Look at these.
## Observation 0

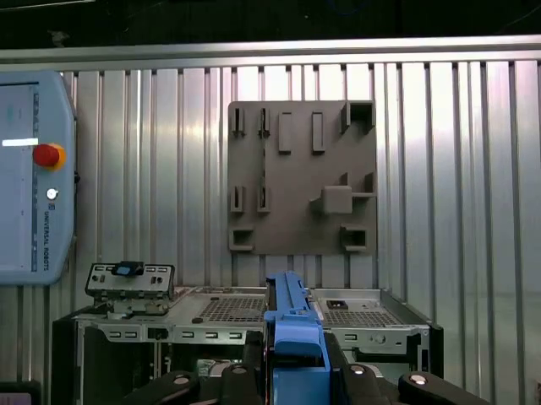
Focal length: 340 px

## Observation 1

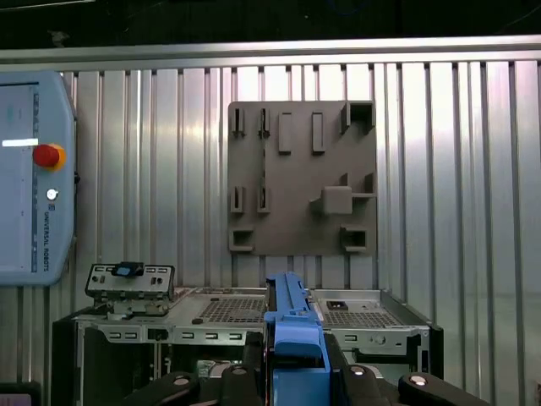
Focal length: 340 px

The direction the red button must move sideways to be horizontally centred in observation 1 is right.
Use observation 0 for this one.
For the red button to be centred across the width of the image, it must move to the right.
